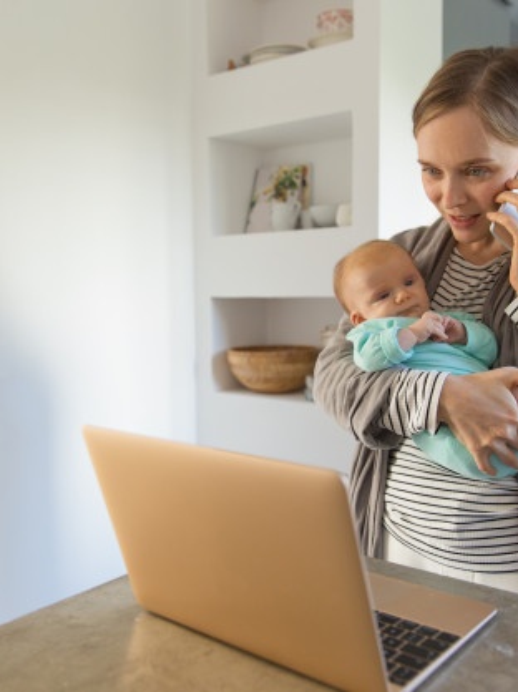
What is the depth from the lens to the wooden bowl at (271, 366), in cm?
243.9
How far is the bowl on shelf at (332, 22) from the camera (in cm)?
221.5
